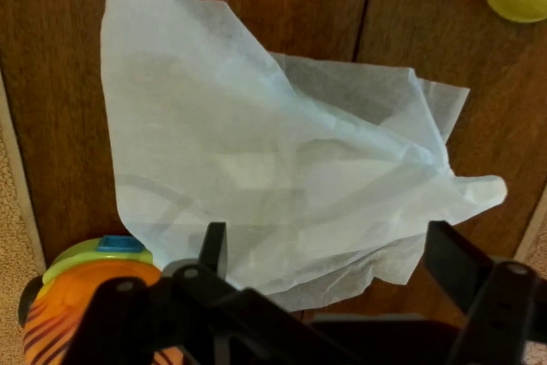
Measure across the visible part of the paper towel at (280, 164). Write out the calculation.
True span ≈ 19.0 cm
Edge pixels: (106, 106), (458, 223)
Span in the image = √((458 − 106)² + (223 − 106)²) = 371 px
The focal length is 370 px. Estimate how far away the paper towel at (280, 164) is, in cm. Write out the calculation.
Distance from the camera = focal length × true span ÷ span in the image = 370 × 19.0 ÷ 371 = 18.9 cm
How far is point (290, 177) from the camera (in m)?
0.201
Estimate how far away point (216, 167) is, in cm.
20.0
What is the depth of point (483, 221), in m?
0.238
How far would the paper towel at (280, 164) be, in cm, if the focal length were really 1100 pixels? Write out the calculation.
Distance from the camera = focal length × true span ÷ span in the image = 1100 × 19.0 ÷ 371 = 56.3 cm
